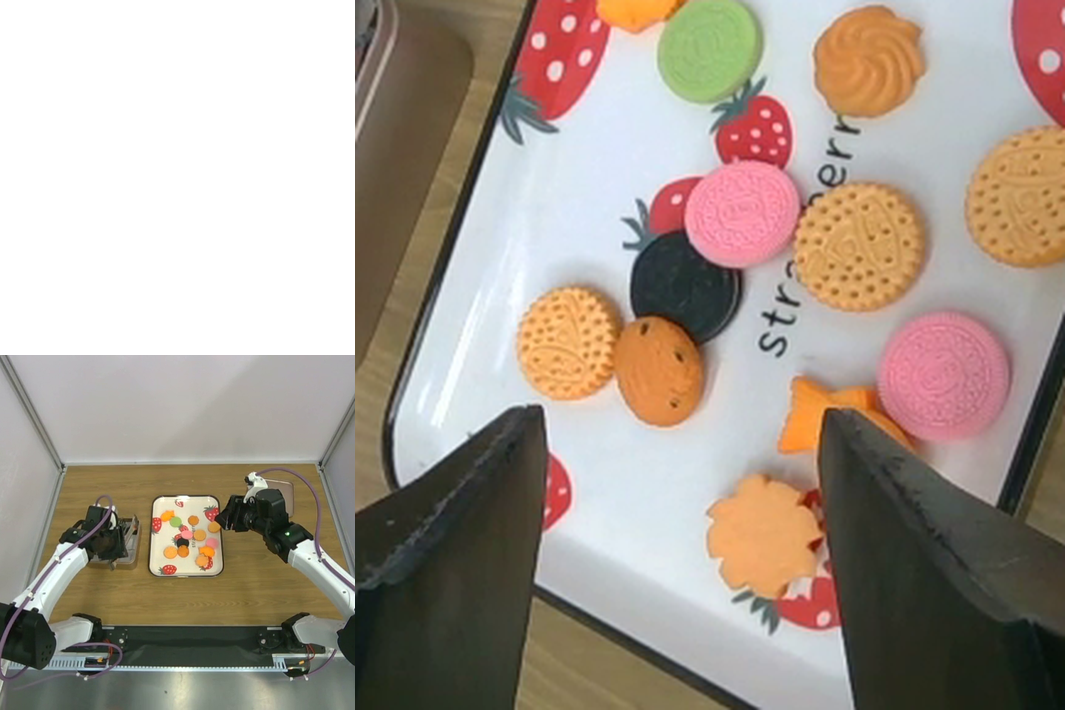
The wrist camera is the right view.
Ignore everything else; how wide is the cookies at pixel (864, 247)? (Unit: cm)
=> 4.8 cm
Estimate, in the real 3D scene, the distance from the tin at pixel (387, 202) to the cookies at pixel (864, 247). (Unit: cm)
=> 22.7 cm
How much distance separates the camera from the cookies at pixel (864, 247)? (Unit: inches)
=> 13.4 in
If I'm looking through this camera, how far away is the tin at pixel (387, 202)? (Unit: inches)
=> 17.5 in
